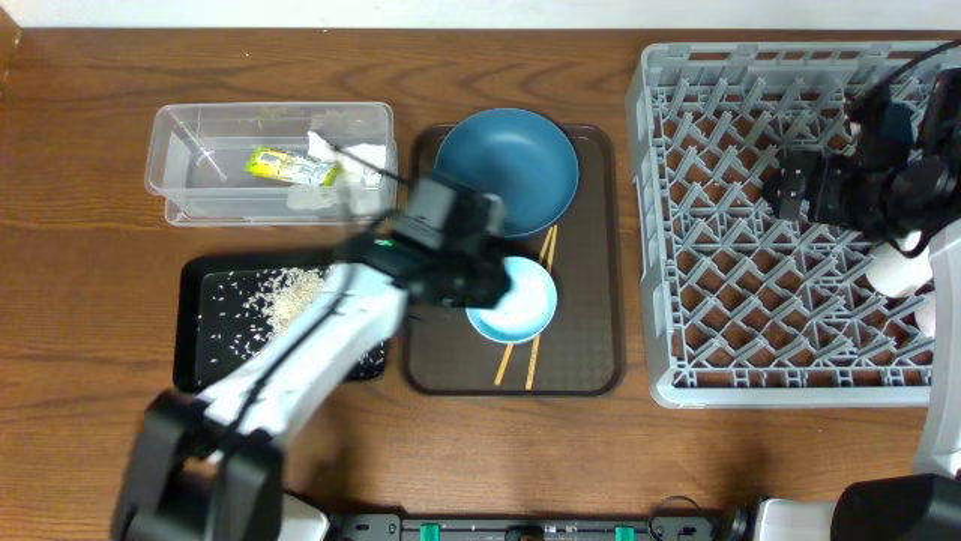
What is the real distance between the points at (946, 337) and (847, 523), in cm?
14.3
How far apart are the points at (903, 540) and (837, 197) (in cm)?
32.7
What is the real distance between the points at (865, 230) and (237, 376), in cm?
56.2
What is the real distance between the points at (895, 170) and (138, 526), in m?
0.639
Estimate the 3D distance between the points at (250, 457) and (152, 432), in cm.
6.5
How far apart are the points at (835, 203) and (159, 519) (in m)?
0.606
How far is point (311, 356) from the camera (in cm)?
48.9
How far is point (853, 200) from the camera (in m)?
0.613
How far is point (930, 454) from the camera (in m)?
0.426
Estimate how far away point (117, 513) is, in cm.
44.1
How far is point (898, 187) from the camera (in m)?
0.564
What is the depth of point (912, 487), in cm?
40.7
